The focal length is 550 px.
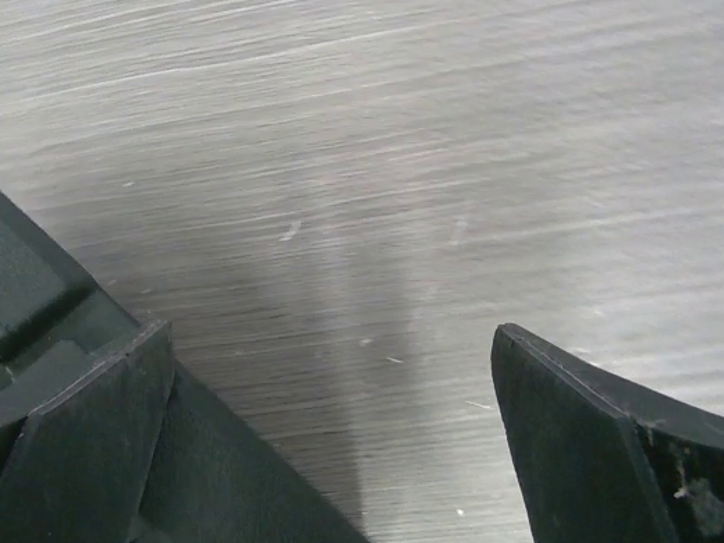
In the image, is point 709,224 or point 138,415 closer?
point 138,415

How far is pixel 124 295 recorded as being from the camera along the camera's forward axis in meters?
0.302

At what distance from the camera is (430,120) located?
303 millimetres

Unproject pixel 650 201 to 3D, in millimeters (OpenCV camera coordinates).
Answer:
(150, -36, 288)

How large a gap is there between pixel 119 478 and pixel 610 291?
0.817 ft

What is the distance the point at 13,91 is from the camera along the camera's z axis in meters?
0.327

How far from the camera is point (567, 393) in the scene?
0.334ft

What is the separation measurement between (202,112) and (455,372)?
0.205m

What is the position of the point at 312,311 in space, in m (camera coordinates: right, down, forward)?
(-0.027, 0.021, 0.293)

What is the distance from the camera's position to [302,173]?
305mm

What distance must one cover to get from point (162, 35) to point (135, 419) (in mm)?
278

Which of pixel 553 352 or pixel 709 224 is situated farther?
pixel 709 224

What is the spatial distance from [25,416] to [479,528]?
0.244 meters

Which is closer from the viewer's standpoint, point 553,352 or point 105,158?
point 553,352

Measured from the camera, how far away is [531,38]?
306 millimetres

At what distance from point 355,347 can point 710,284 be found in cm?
18.2

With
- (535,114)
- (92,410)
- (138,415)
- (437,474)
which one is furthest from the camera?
(535,114)

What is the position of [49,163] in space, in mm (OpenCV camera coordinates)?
(-188, -65, 318)

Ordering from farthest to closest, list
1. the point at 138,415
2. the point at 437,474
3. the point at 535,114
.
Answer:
the point at 535,114, the point at 437,474, the point at 138,415

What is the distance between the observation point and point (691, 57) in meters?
0.298

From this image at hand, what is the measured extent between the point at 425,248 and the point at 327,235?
53 mm

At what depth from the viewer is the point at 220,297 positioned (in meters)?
0.298

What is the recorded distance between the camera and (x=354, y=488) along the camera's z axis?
0.279 meters
